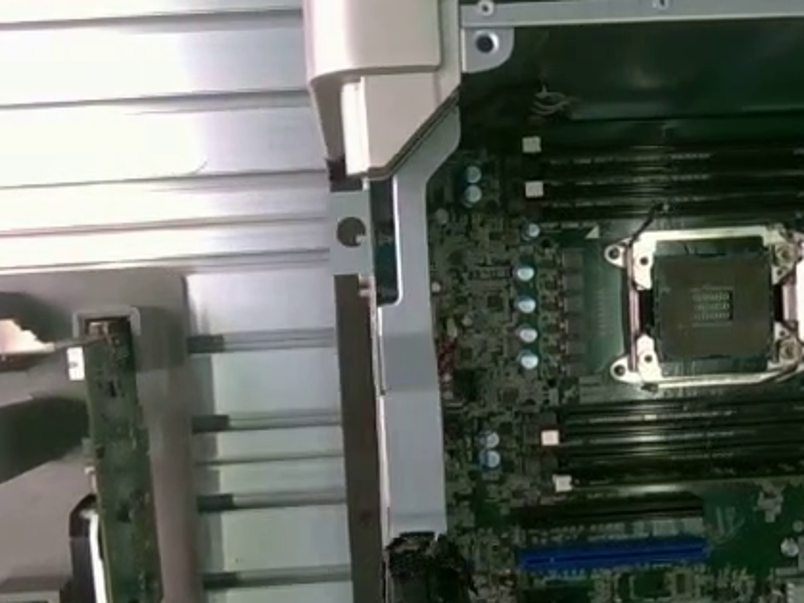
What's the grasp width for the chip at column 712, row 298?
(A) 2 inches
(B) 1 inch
(A)
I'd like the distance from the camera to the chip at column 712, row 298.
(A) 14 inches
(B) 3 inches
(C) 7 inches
(A)
